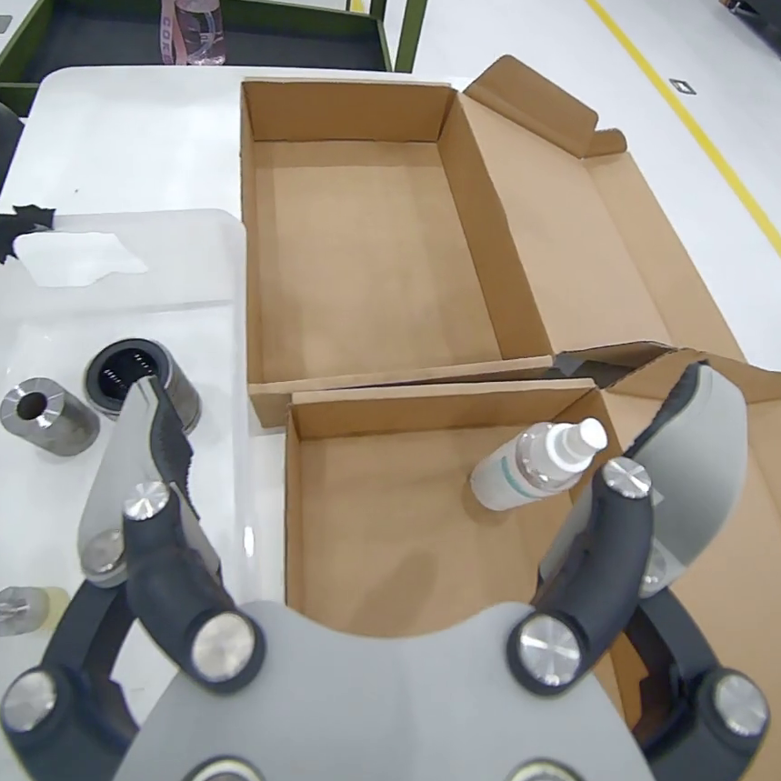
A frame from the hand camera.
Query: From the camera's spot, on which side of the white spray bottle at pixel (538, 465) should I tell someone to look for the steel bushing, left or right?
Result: left
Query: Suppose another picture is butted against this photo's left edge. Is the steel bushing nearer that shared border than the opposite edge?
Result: yes
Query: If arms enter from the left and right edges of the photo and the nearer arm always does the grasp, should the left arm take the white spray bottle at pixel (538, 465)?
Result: no
